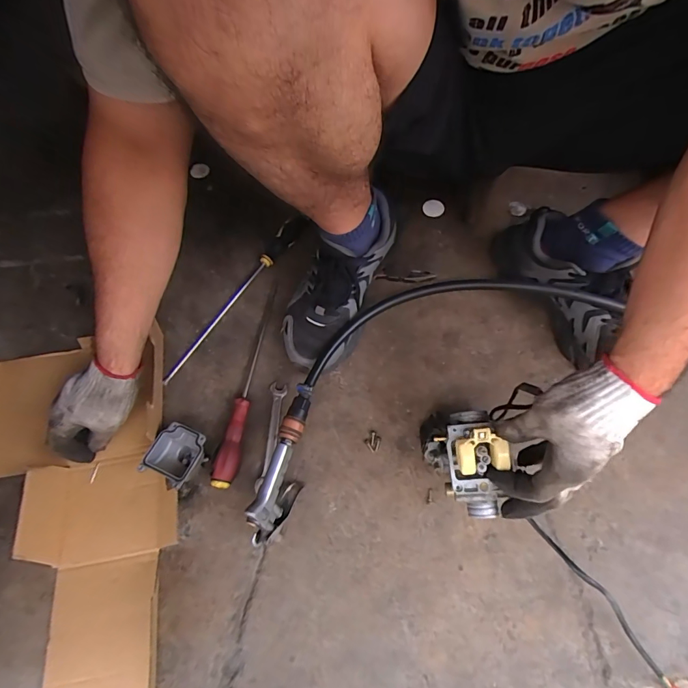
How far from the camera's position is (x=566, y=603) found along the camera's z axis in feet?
1.41

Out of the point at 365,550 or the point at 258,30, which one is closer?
the point at 258,30

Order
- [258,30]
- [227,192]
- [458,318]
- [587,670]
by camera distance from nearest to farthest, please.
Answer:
[258,30]
[587,670]
[458,318]
[227,192]

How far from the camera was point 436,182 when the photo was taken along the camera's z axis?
2.214ft

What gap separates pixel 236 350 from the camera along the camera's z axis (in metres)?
0.58

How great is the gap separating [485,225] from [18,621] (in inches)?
32.93

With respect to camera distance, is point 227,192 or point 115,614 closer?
point 115,614

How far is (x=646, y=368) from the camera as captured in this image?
0.31 metres

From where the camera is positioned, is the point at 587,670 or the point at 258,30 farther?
the point at 587,670

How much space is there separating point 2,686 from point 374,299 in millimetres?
638

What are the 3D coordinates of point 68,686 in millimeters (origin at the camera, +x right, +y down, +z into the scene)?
(-292, 363, 412)

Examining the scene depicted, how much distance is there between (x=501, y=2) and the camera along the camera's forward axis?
22.7 centimetres

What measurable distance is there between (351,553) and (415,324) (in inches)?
12.47

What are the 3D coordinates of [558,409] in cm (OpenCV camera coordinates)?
(18.6, 5.7, 33.8)

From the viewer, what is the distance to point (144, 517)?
0.49 metres

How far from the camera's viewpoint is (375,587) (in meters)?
0.44

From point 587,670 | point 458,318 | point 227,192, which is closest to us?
point 587,670

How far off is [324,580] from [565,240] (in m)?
0.52

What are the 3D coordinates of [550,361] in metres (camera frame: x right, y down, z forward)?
(0.290, 0.024, 0.546)

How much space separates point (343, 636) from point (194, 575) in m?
0.18

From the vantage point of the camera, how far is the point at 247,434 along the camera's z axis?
52.0 centimetres

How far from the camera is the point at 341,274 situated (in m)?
0.49

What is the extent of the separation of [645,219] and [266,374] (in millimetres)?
492
